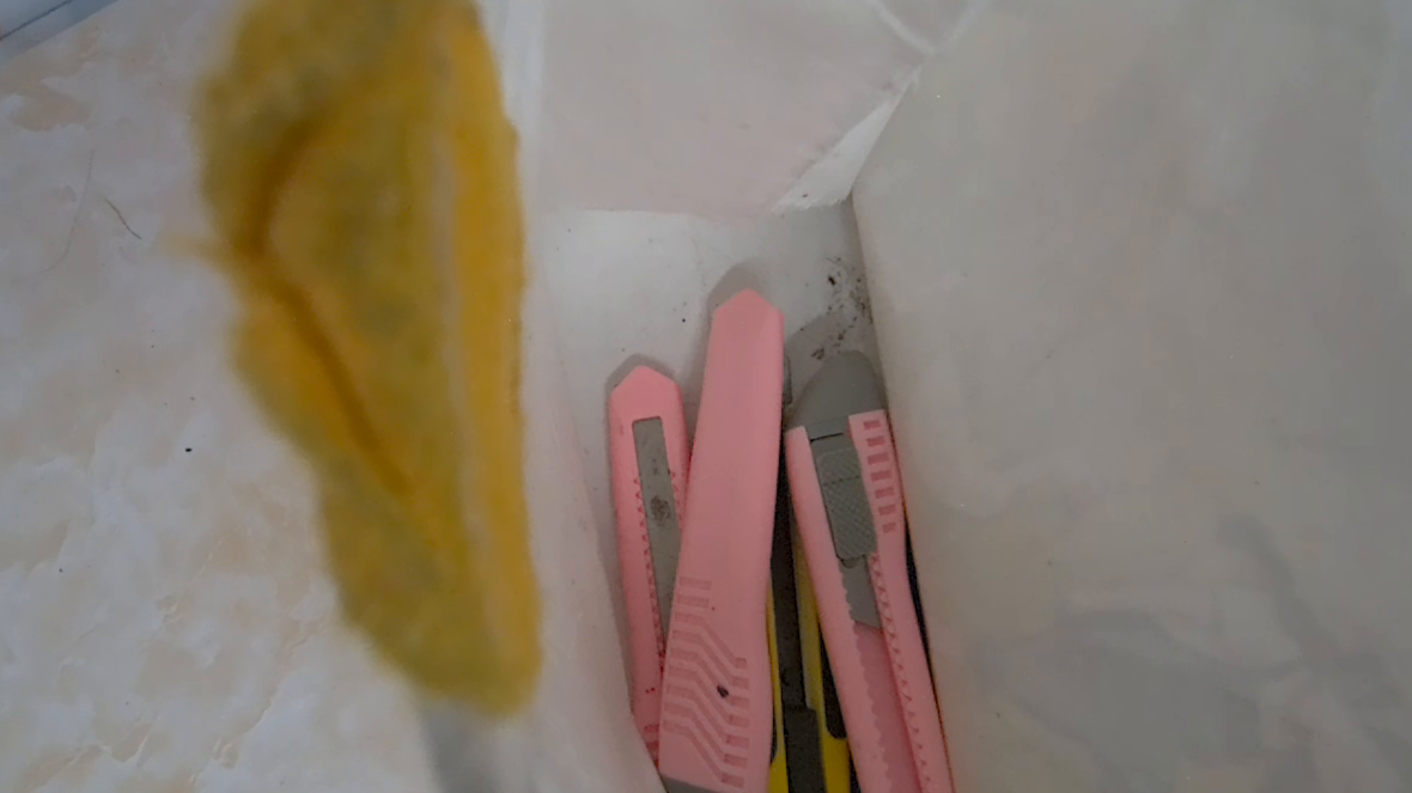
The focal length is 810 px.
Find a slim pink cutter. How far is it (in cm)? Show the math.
Position in the image: (844, 477)
Edge pixels: (829, 657), (921, 638)
Size in pixels = sqrt((921 - 829)^2 + (657 - 638)^2) = 94 px
True size ≈ 2.7 cm
Depth = focal length * true size / size in pixels = 810 * 2.7 / 94 = 23.3 cm
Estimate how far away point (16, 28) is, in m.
0.32
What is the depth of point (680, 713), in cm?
23.1
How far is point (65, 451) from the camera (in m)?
0.28
